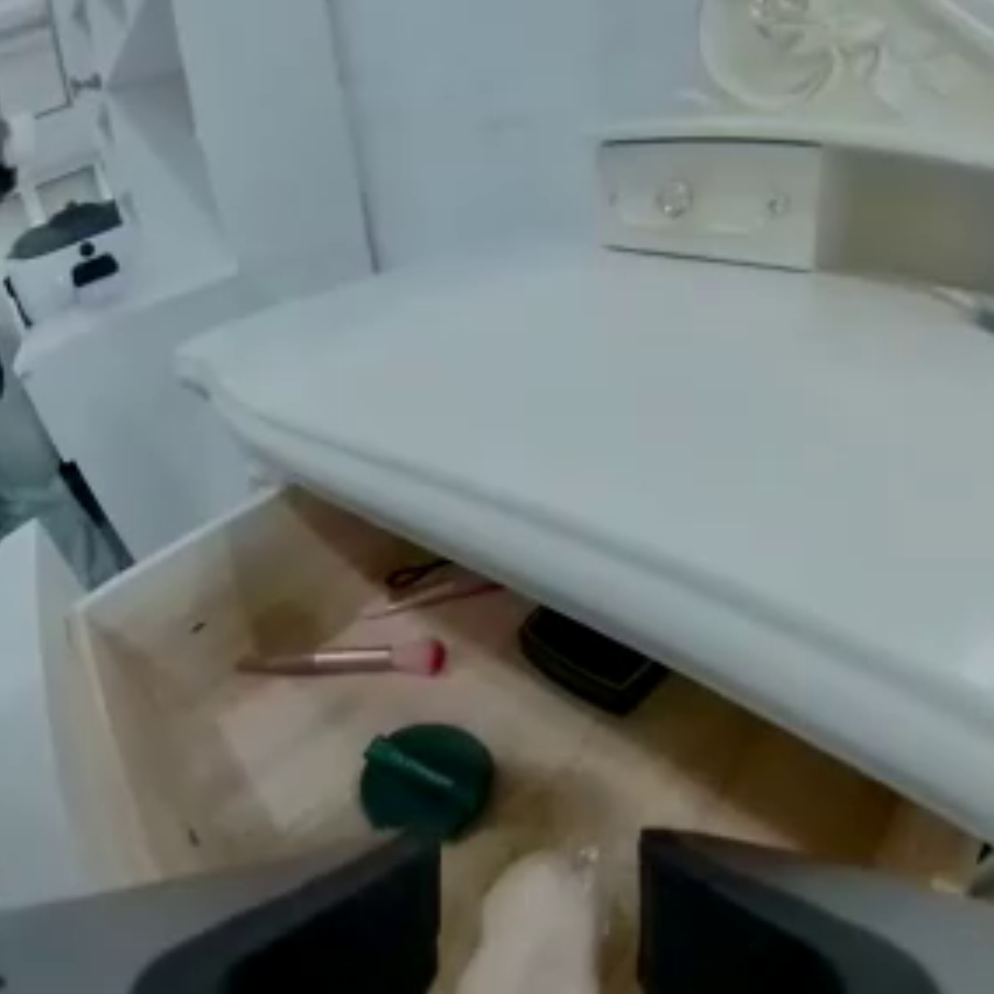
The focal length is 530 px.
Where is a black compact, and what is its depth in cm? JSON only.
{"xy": [596, 663], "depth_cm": 22.9}
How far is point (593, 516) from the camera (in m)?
0.111
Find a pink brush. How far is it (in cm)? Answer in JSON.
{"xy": [334, 663], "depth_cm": 25.2}
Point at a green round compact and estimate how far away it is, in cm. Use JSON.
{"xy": [425, 775], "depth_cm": 19.4}
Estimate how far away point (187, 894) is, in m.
0.066
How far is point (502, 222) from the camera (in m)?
0.611
